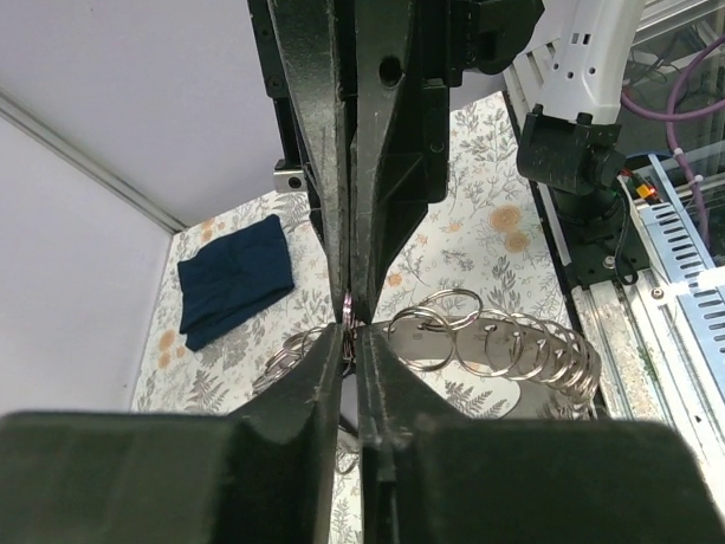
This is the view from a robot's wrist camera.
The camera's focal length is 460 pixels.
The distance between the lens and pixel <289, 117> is 195 mm.
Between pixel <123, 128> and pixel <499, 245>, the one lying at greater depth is pixel <123, 128>.
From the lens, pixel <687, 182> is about 497 mm away.
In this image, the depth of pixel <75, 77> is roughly 722 mm.
